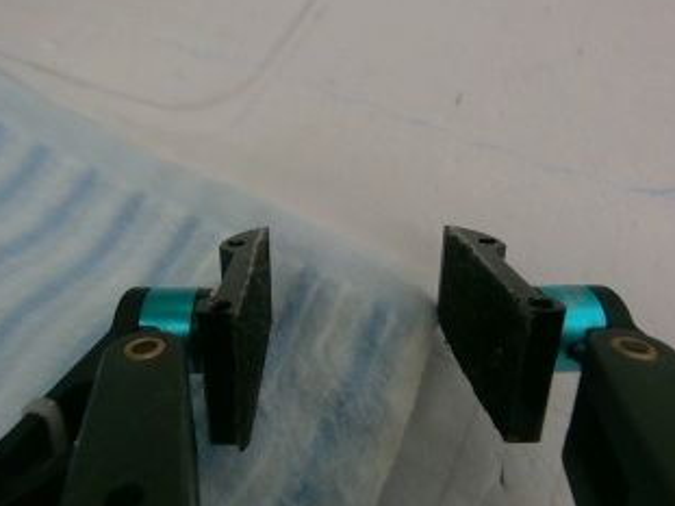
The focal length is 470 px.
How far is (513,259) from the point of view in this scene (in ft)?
0.390

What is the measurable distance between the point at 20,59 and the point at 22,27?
1.5 cm

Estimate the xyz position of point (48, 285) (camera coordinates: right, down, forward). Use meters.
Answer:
(-0.075, 0.009, 0.118)

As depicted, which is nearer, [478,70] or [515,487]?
[515,487]

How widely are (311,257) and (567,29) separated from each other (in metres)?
0.107

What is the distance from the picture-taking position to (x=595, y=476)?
66 mm

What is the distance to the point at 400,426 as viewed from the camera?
0.104 meters

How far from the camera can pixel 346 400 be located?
10.6 centimetres

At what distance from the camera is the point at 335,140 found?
0.133 meters

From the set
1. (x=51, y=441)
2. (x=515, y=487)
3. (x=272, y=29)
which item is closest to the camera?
(x=51, y=441)

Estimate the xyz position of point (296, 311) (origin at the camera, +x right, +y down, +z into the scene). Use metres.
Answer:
(-0.010, 0.014, 0.114)

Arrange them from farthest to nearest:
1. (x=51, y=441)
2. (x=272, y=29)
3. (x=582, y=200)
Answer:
(x=272, y=29) > (x=582, y=200) > (x=51, y=441)

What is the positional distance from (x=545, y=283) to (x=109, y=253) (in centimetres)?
11.1

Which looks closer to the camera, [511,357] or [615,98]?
[511,357]

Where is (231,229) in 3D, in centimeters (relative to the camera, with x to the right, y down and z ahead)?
(-2.8, -0.6, 12.3)

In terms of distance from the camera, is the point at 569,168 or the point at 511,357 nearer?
the point at 511,357

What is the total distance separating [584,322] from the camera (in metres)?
0.076

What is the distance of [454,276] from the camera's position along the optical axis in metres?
0.090

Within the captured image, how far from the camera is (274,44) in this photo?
14.7cm

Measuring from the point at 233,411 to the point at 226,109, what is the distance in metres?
0.096

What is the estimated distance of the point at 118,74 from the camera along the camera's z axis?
0.145m

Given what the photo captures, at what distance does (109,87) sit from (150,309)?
0.324 ft
